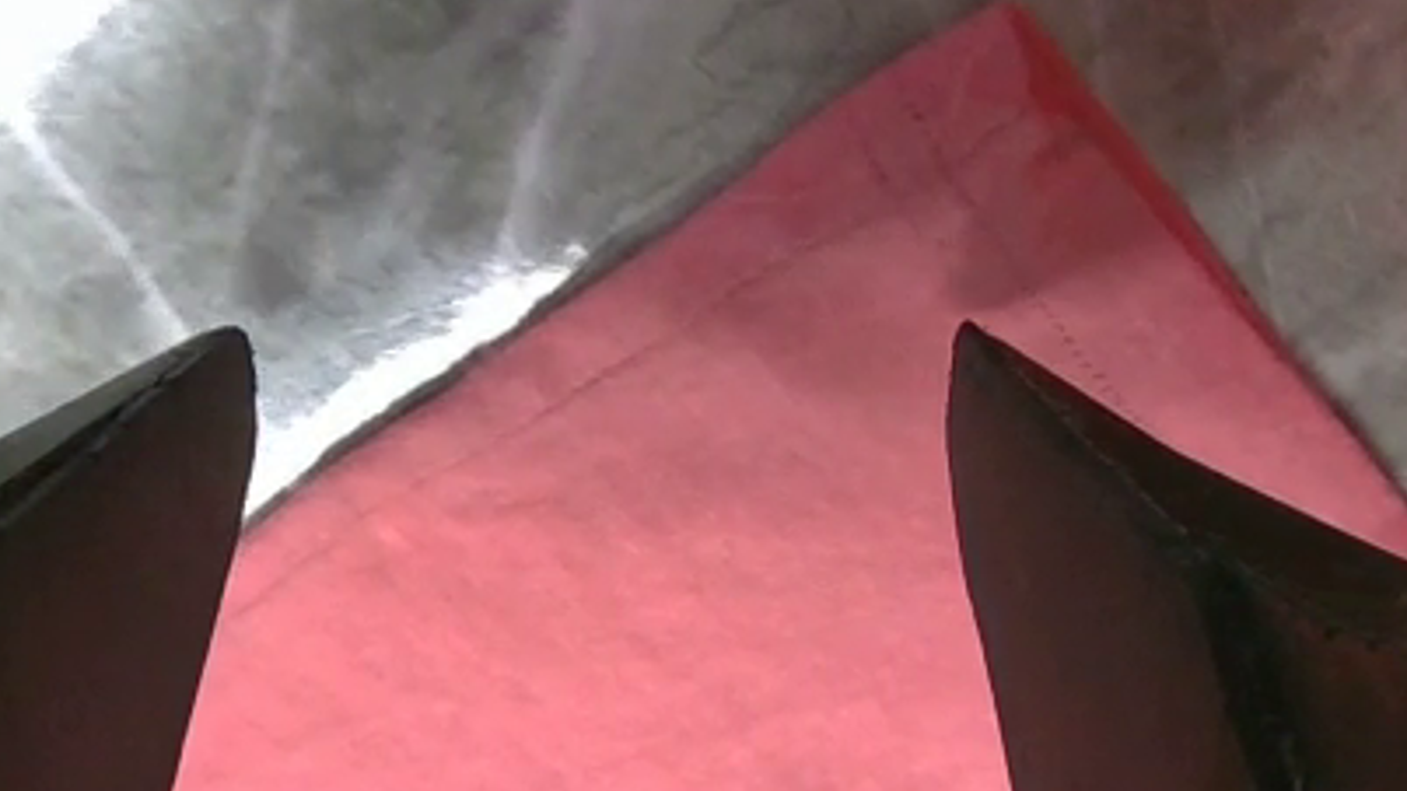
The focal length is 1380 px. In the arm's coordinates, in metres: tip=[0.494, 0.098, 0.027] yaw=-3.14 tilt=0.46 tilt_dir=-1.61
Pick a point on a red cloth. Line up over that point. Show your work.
Red cloth: pixel (596, 740)
Going straight down, the gripper lands at: (596, 313)
Error right in the image ≈ -0.001 m
Error up in the image ≈ -0.067 m
Image right, in the arm's axes = (cos(yaw), sin(yaw)) = (cos(-3.14), sin(-3.14)) = (-1.000, -0.002)
Image up, in the arm's axes = (-sin(yaw), cos(yaw)) = (0.002, -1.000)
Move = error right · image right + error up · image up = -0.001 · (-1.000, -0.002) + (-0.067) · (0.002, -1.000) = (0.001, 0.067) m
Target = tip + move = (0.494, 0.098) + (0.001, 0.067) = (0.495, 0.165) m
Length of the move = √(0.001² + 0.067²) = 0.067 m
Already lined up (within 0.02 m)? 0.067 ≥ 0.02, so no
